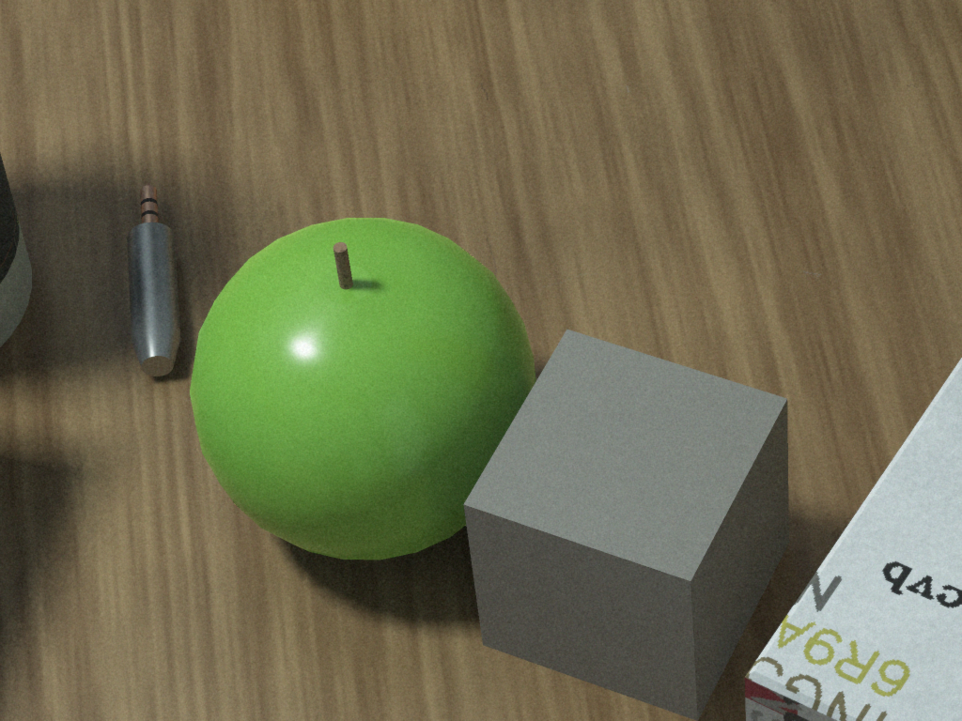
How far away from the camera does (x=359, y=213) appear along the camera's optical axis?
691 millimetres

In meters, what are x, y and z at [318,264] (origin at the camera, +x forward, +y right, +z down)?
(0.604, -0.030, -0.018)

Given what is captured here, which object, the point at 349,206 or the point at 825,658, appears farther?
the point at 349,206

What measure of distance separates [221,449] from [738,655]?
103 millimetres

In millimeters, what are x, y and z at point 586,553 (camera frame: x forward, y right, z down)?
(579, 19, 34)

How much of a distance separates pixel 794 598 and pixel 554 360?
6.5 cm

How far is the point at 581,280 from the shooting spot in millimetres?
675

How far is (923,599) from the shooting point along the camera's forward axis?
0.372 metres

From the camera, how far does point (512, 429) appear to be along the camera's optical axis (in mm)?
595

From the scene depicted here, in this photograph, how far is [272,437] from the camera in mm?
595

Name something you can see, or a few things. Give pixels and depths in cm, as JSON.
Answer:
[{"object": "block", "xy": [630, 522], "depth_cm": 58.0}]

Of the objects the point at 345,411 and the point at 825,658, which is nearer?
the point at 825,658

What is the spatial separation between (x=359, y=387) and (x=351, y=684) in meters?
0.061

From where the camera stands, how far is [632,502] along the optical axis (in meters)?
0.583

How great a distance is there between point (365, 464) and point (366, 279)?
3.4 centimetres

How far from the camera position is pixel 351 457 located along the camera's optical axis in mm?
592

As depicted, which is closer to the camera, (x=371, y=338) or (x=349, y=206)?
(x=371, y=338)

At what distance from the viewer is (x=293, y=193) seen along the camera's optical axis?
0.696 metres
